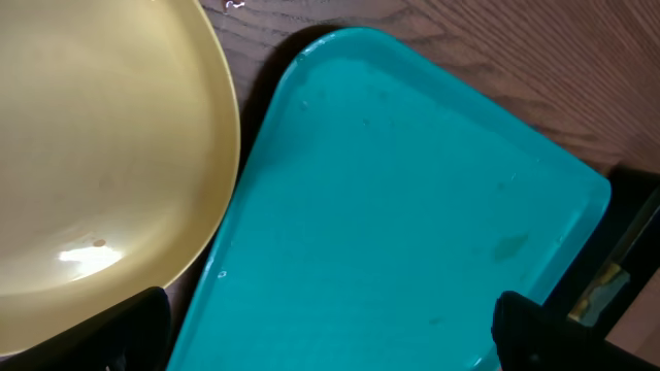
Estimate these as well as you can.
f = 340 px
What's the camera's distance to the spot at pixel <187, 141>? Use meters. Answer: 0.158m, roughly.
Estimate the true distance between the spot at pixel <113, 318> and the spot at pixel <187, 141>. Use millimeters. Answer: Estimated: 102mm.
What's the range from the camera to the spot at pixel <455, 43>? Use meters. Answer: 0.217m.
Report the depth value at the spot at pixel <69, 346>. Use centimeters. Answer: The spot at pixel <69, 346> sits about 6.1cm away.
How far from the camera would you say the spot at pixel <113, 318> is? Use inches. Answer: About 2.9in.
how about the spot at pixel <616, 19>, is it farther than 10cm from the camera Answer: Yes.
